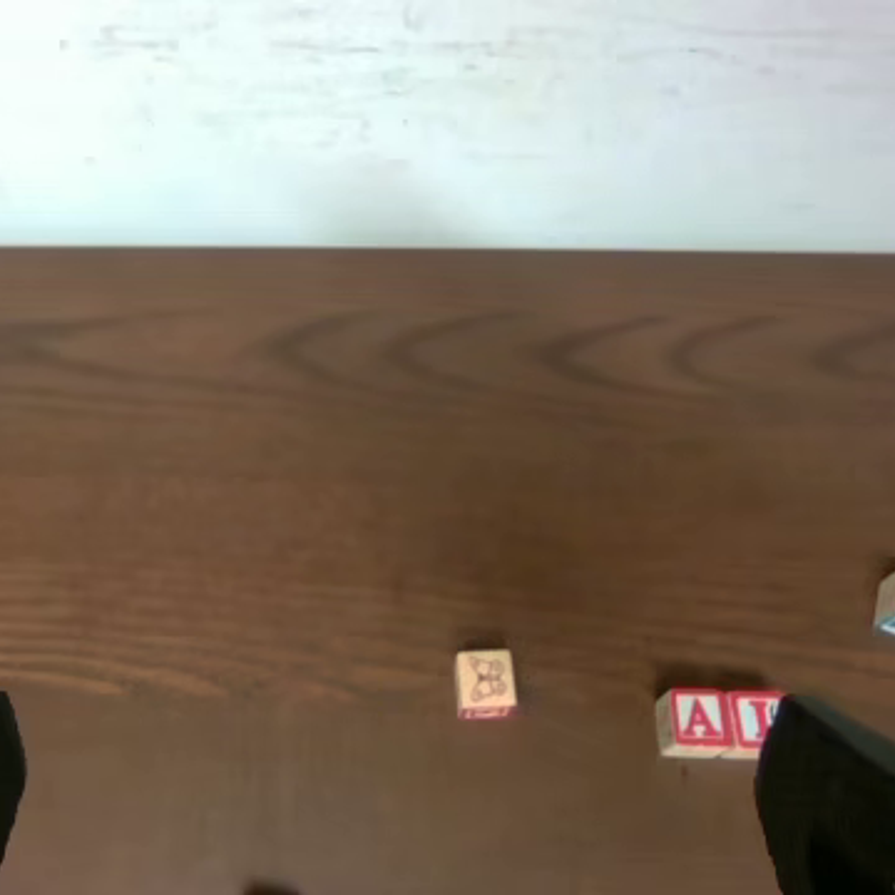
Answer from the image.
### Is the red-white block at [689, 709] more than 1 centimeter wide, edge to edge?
Yes.

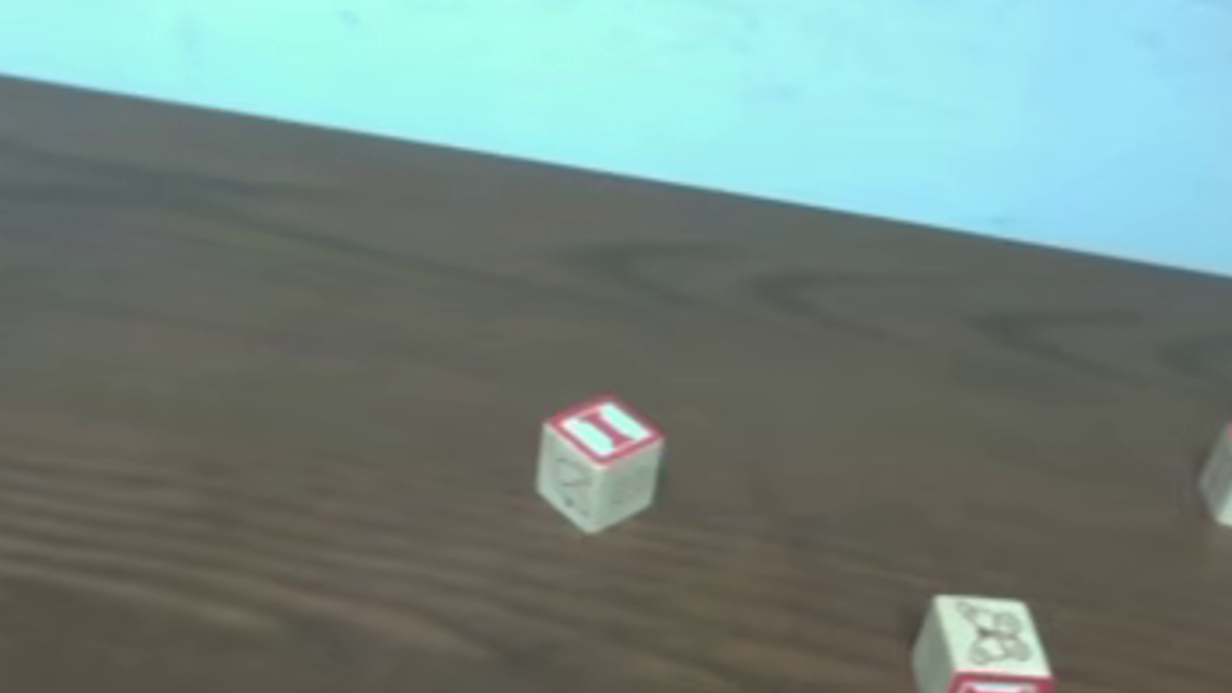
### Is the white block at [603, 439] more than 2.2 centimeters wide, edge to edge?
Yes.

